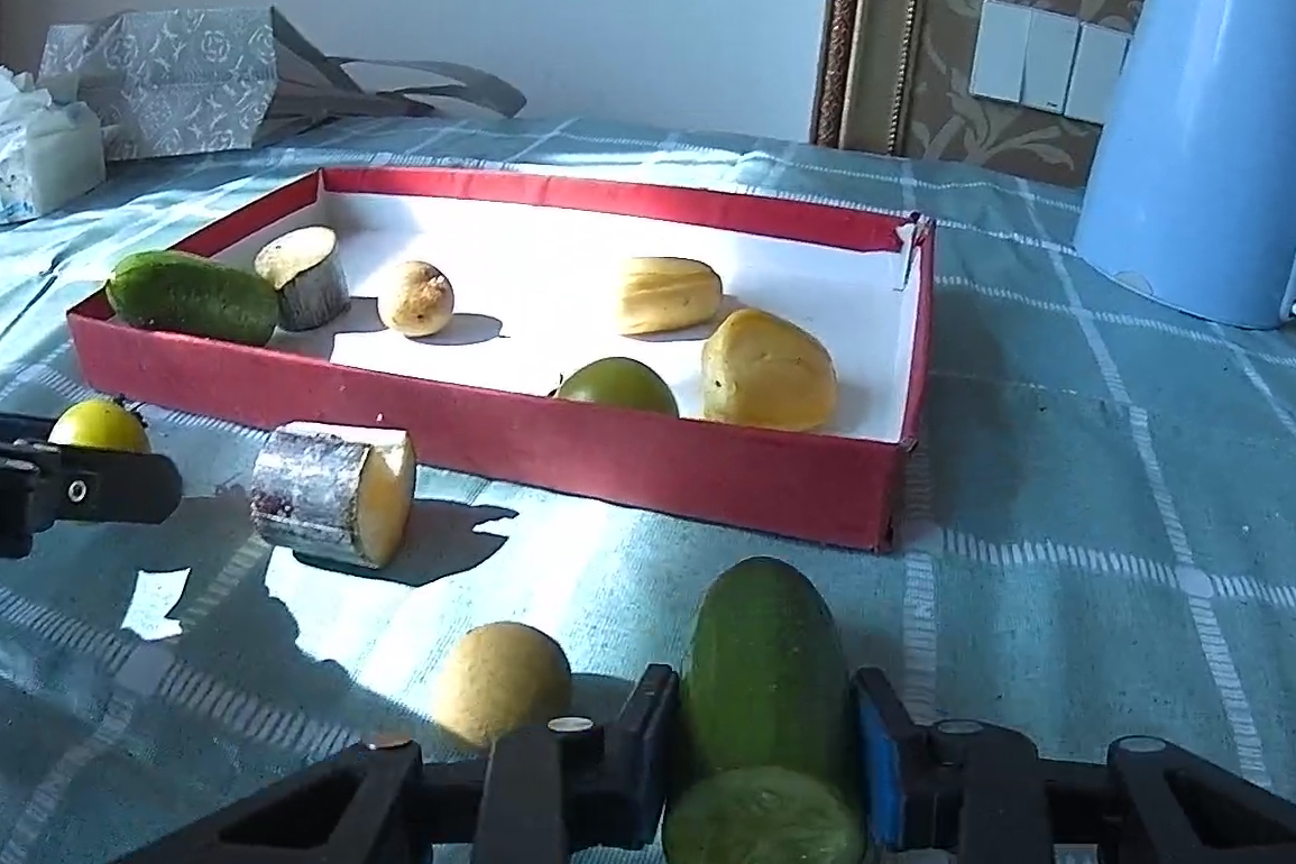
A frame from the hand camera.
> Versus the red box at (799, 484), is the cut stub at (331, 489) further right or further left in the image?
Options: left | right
left
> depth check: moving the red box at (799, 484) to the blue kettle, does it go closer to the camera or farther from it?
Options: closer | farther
farther
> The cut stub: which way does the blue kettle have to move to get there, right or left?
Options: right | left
left
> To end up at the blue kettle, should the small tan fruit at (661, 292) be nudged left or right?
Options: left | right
right
